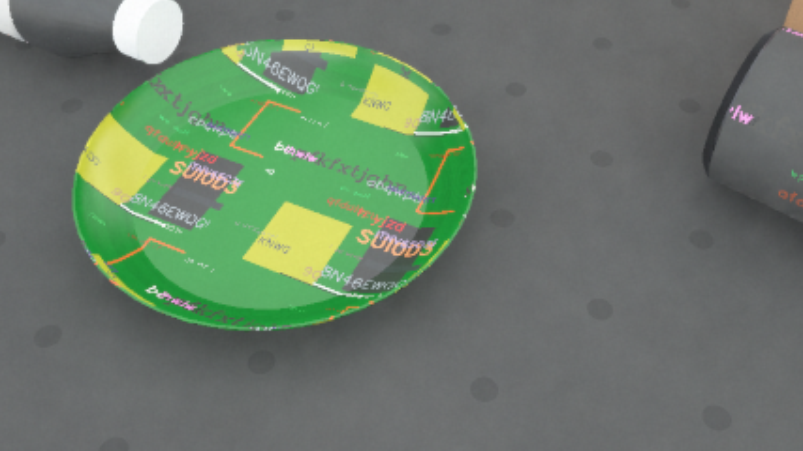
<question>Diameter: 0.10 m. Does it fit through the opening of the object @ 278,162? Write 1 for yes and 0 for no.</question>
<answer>1</answer>
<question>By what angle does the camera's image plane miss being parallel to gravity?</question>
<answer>~50 deg</answer>
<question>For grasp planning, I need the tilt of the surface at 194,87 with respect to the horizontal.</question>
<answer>~37 deg</answer>
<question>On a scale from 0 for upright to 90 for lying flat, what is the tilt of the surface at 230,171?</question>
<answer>~90 deg</answer>
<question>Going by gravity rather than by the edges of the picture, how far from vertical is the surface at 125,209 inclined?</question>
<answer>~62 deg</answer>
